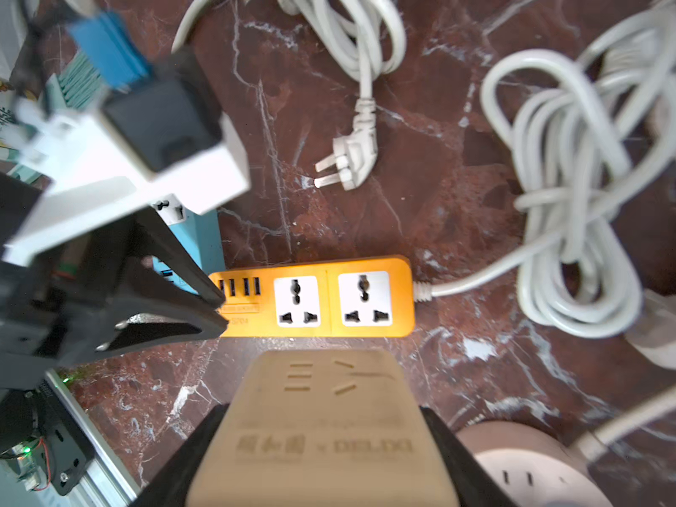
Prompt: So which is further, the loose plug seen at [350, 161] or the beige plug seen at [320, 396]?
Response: The loose plug

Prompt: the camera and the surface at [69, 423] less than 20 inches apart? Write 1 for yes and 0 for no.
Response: 1

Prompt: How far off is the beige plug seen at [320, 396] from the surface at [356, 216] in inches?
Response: 6.2 inches

